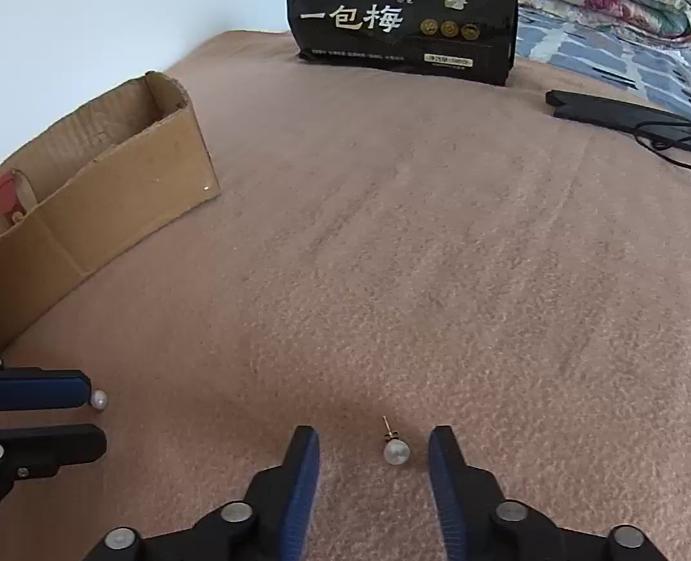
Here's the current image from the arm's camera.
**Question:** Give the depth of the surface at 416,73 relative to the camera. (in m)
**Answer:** 0.356 m

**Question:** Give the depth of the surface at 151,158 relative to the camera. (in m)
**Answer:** 0.190 m

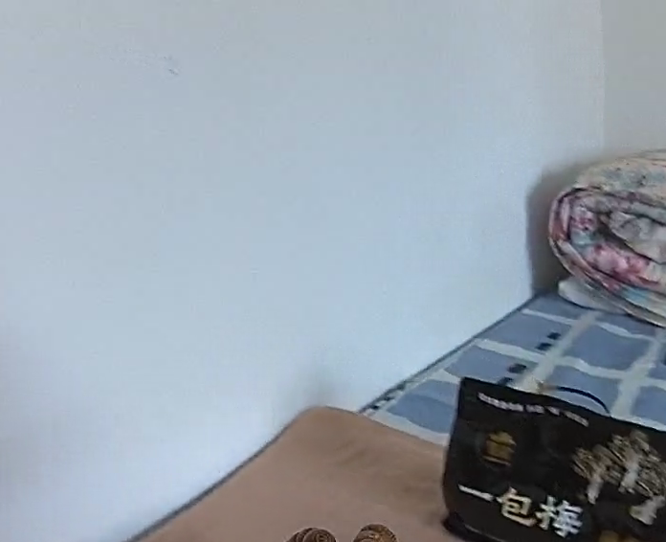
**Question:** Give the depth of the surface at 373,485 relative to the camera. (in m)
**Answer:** 0.577 m

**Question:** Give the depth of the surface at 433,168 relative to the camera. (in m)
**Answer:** 0.846 m

